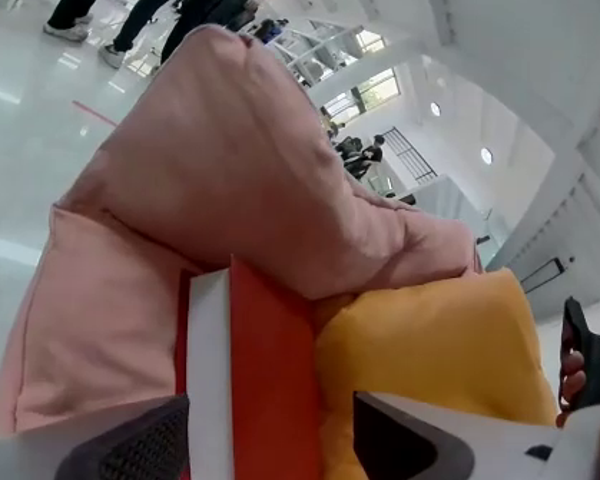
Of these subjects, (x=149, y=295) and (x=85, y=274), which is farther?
(x=149, y=295)

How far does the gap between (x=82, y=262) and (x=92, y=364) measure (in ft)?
0.205

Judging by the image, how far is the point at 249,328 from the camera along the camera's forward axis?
0.518 ft

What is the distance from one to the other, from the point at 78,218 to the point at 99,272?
0.041 meters

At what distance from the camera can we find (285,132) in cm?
14.1

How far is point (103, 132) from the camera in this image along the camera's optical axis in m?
0.662

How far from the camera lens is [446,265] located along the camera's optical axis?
0.427 m

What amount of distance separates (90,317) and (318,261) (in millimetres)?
205

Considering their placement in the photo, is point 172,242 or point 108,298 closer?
point 108,298

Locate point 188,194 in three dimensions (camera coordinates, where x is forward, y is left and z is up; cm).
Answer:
(12.8, 6.9, 3.1)

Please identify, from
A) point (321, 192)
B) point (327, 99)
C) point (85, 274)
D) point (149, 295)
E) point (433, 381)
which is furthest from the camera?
point (327, 99)

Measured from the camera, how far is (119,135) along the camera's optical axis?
104mm

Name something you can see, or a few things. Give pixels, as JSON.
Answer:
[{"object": "book", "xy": [268, 407]}]

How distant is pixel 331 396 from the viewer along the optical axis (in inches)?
9.57

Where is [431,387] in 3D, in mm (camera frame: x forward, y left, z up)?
(217, -178, -178)

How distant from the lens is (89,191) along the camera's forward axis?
0.102 metres

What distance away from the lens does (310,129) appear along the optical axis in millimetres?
154

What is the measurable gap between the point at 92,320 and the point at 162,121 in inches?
4.91
